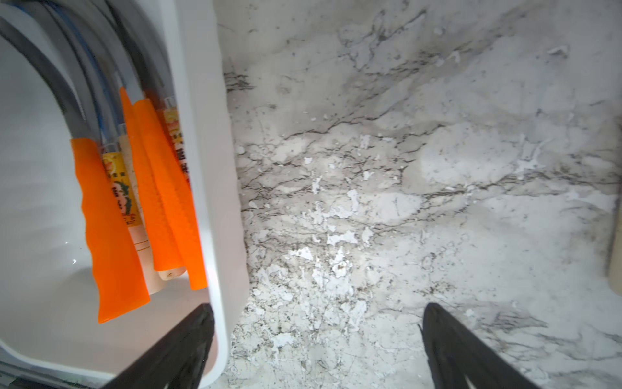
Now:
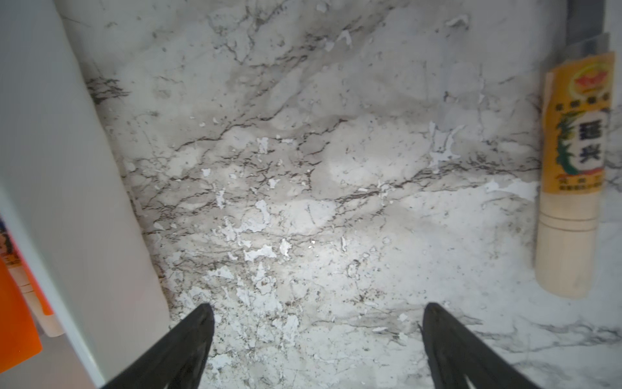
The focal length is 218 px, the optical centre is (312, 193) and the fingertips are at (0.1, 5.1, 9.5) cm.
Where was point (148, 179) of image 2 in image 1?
[253, 162]
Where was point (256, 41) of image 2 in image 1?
[376, 54]
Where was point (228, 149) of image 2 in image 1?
[332, 142]
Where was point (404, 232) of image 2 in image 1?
[482, 231]
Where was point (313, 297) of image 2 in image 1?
[385, 284]
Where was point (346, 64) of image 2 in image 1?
[452, 79]
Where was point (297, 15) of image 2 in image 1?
[416, 36]
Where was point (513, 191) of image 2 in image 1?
[591, 201]
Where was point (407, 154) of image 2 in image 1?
[496, 160]
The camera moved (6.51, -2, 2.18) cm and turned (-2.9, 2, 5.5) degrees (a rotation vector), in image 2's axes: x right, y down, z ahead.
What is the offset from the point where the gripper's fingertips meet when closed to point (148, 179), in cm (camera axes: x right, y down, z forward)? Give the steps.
Same point in image 1: (253, 162)
Lens distortion: small
Corrected for the turn = (253, 162) rotated by (2.9, -2, -5.5) degrees = (241, 157)
Shift in x = 241 − 148 = 93 px
Pixels from centre = 241 − 312 = -71 px
Depth = (focal length × move right − pixels from centre × move ahead) / shift = (218 × 6.51 − (-71) × 2.18) / 93 = (1419.18 − (-154.78)) / 93 = 1573.96 / 93 = 16.9 cm
Right of the camera = (x − centre x) × depth / focal length = (148 − 312) × 16.9 / 218 = -12.7 cm
Down from the camera = (y − centre y) × depth / focal length = (179 − 193) × 16.9 / 218 = -1.1 cm
Offset = (right, down, depth) − fingertips = (-12.7, -1.1, 16.9) − (0.1, 5.1, 9.5) = (-12.8, -6.2, 7.4) cm
Between the fingers? no
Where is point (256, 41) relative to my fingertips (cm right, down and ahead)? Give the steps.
Same point in image 1: (376, 54)
Lens distortion: small
Corrected for the turn = (376, 54) rotated by (2.9, -2, -5.5) degrees = (355, 34)
Shift in x = 355 − 256 = 99 px
Pixels from centre = 355 − 312 = 43 px
Depth = (focal length × move right − pixels from centre × move ahead) / shift = (218 × 6.51 − 43 × 2.18) / 99 = (1419.18 − 93.74) / 99 = 1325.44 / 99 = 13.4 cm
Right of the camera ≈ -3.4 cm
Down from the camera ≈ -8.7 cm
Offset = (right, down, depth) − fingertips = (-3.4, -8.7, 13.4) − (0.1, 5.1, 9.5) = (-3.5, -13.8, 3.9) cm
Between the fingers? no
